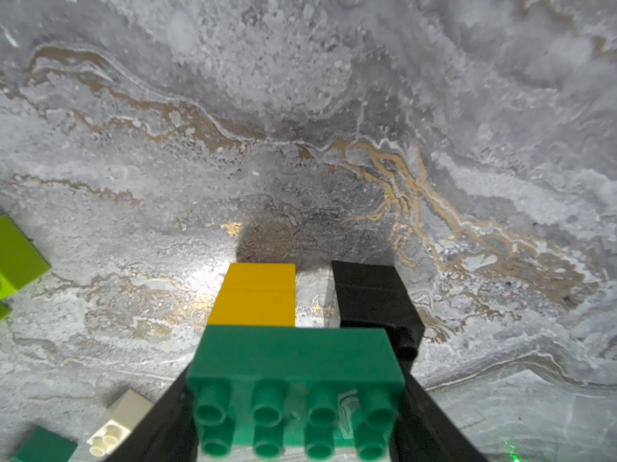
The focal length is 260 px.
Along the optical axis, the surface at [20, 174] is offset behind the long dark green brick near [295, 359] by 0.038 m.
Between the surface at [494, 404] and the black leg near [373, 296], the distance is 0.138 m.
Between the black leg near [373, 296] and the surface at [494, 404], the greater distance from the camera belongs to the surface at [494, 404].
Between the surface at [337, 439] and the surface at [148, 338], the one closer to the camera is the surface at [337, 439].
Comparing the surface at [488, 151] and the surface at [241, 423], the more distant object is the surface at [488, 151].
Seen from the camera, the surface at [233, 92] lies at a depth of 0.100 m.
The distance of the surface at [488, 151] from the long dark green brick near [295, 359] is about 0.109 m.
